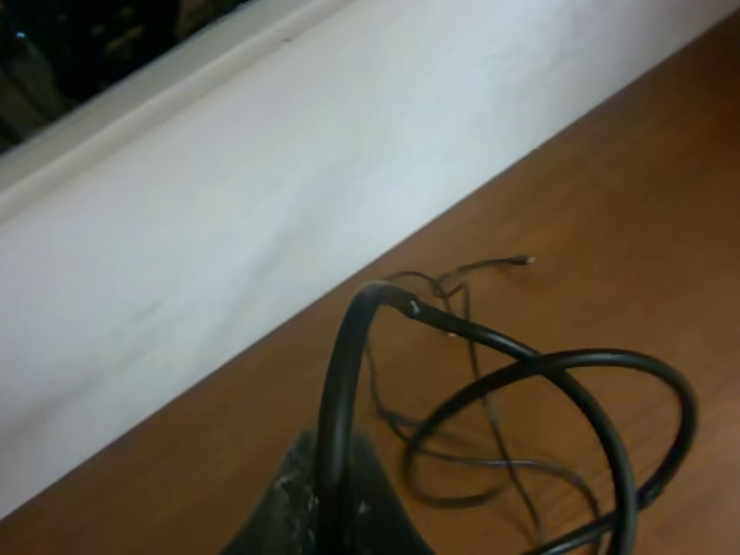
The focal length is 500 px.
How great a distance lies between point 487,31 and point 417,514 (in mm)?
563

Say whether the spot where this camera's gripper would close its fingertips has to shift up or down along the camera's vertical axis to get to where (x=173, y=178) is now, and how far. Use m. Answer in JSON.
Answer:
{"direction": "up", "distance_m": 0.134}

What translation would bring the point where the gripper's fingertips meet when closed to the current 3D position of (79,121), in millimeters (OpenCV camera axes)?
(-264, -180, 354)

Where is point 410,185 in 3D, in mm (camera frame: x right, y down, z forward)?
(56, -127, 701)

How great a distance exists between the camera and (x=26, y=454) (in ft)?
2.018

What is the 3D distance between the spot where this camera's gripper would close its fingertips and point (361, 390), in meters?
0.566

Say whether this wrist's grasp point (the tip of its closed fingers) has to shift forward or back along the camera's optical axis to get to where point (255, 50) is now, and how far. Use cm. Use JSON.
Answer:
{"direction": "forward", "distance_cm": 37.2}

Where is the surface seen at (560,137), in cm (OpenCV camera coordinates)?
(30.2, -22.2, 81.3)

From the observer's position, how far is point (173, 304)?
23.45 inches

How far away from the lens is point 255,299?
67.2cm

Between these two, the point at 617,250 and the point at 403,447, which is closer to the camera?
the point at 403,447

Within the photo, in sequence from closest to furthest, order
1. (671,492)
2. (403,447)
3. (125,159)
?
1. (125,159)
2. (671,492)
3. (403,447)

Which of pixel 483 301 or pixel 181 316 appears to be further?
pixel 483 301

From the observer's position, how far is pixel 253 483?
61.1 centimetres

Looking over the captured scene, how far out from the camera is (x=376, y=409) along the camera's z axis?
630 millimetres

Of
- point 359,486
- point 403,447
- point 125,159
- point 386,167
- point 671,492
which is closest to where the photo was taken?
point 359,486

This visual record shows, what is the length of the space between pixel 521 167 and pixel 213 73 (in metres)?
0.513

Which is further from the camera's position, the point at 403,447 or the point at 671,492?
the point at 403,447

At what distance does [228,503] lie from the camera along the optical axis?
605 mm

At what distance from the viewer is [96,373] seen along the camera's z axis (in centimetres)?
59.5

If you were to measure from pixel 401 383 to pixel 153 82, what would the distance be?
1.446ft

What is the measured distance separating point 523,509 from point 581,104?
0.607m

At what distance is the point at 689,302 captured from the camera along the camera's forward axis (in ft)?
2.017

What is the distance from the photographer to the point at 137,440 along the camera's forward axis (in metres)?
0.682

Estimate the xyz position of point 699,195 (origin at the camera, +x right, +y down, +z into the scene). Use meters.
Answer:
(0.442, -0.111, 0.696)

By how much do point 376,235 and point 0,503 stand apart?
63.4 cm

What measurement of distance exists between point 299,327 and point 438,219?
26.8 centimetres
